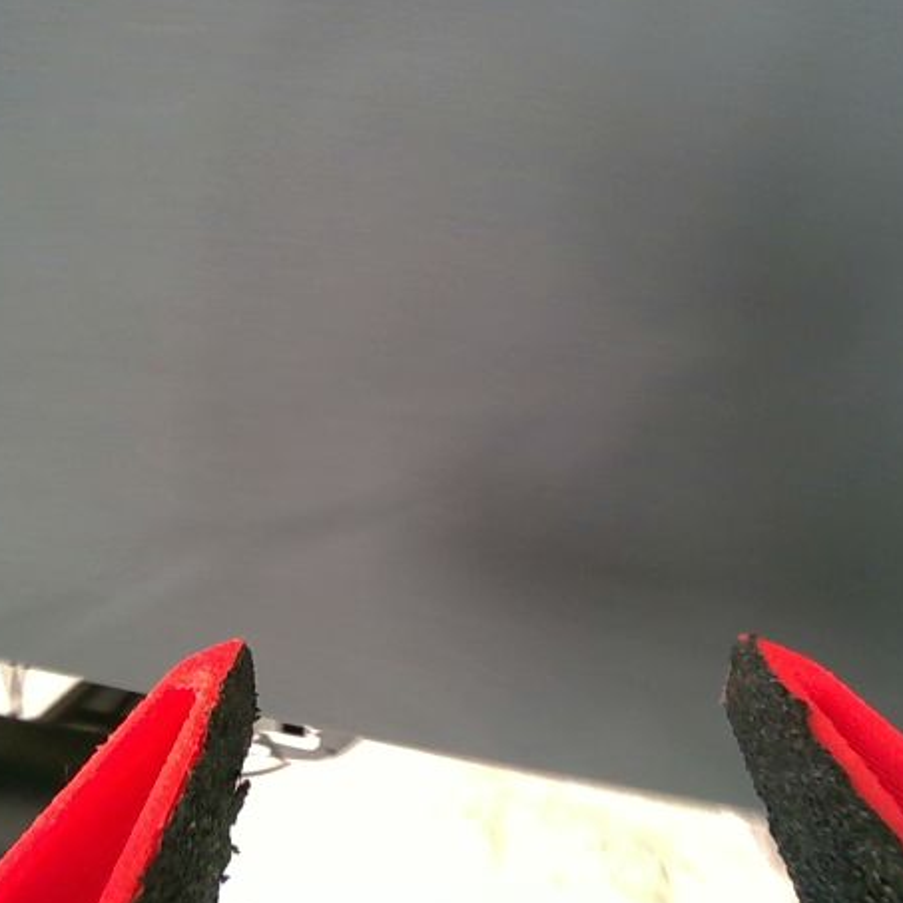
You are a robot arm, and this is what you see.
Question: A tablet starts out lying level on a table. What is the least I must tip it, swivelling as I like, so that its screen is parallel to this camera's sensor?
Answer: 24 deg

